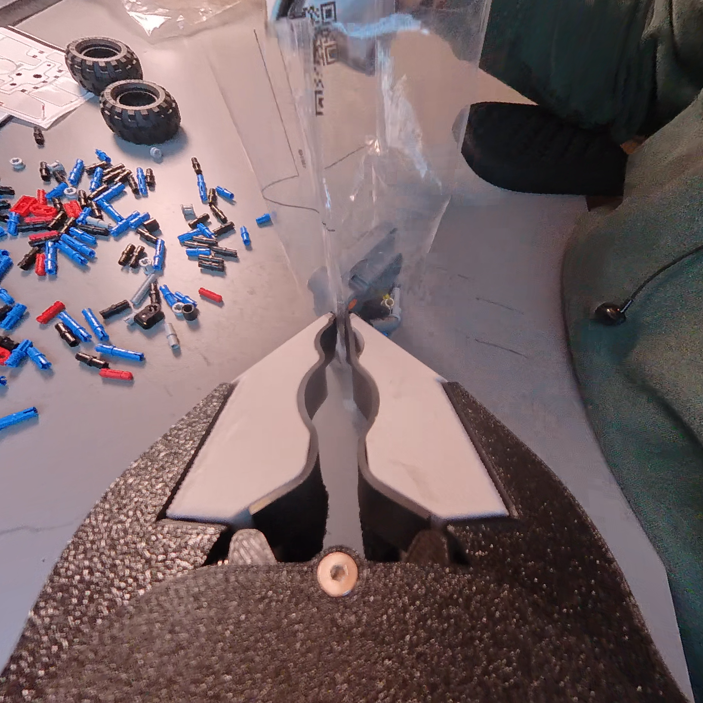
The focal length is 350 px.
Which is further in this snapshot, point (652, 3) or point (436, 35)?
point (652, 3)

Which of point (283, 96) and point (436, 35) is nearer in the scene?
point (436, 35)

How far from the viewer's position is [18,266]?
210mm

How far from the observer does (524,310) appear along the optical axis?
10.07 inches

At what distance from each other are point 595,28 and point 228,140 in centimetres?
32.6

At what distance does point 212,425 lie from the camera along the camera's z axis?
0.08m

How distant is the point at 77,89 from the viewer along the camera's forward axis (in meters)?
0.30

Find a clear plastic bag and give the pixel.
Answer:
[381, 143]

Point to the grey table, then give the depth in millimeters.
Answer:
(493,277), 268 millimeters

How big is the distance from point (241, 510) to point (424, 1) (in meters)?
0.20

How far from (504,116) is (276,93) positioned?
0.750 feet

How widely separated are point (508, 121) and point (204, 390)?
0.38m

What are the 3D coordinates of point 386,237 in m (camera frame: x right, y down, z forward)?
(0.014, -0.045, 0.137)

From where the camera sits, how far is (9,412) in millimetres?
169

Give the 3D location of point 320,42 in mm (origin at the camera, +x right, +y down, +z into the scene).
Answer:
(-10, -96, 109)

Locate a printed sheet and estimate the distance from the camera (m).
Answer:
(15, 71), 0.297 m

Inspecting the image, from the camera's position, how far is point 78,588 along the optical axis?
0.05 m

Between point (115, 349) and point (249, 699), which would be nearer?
point (249, 699)

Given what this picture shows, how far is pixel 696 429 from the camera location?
0.17 metres

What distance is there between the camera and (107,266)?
0.722 feet

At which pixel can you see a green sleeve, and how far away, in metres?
(605,31), 0.299 metres
